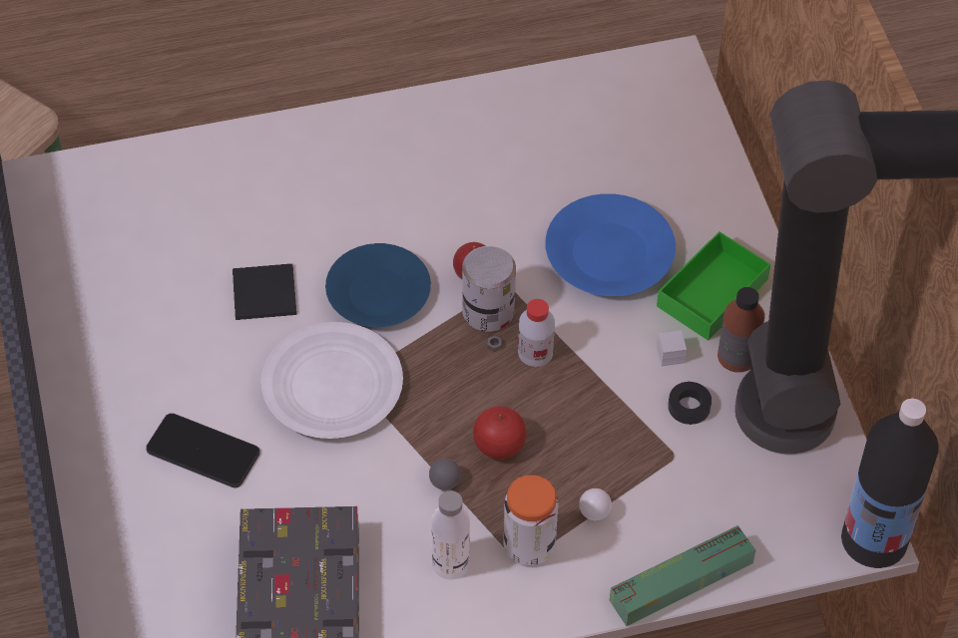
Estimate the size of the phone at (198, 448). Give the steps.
Physical size: about 14.4 cm
Endpoints: (156, 431), (251, 469)
Apparent size = sqrt((251 - 156)^2 + (469 - 431)^2) = 102 px
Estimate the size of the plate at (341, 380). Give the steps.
Physical size: about 19.4 cm
Endpoints: (261, 380), (402, 380)
Apparent size = 402 - 261 = 141 px
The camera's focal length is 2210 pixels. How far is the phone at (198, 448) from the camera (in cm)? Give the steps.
Depth = focal length * physical size / apparent size = 2210 * 14.4 / 102 = 312.0 cm
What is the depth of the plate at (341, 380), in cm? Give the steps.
Depth = focal length * physical size / apparent size = 2210 * 19.4 / 141 = 304.1 cm
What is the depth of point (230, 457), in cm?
299.0
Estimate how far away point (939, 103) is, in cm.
425.7
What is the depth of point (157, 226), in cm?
323.4
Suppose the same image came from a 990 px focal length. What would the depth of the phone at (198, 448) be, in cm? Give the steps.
Depth = focal length * physical size / apparent size = 990 * 14.4 / 102 = 139.8 cm
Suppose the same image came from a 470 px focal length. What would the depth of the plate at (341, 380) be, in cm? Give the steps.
Depth = focal length * physical size / apparent size = 470 * 19.4 / 141 = 64.7 cm
